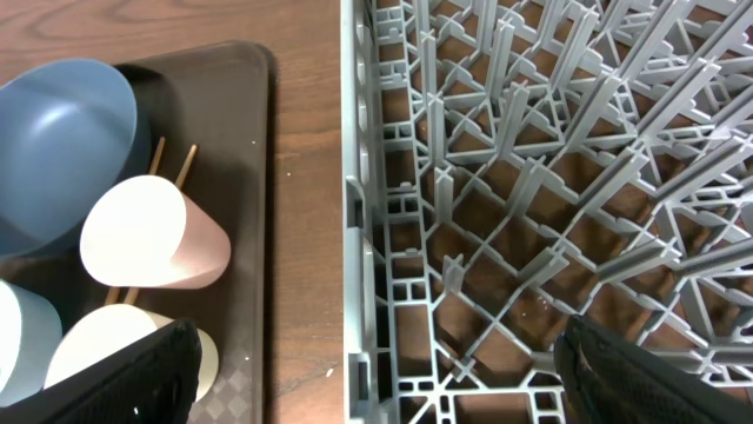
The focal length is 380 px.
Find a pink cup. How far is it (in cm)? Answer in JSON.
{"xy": [155, 245], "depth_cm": 24.6}
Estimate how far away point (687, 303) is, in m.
0.249
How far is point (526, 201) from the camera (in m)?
0.266
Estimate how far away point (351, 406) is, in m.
0.183
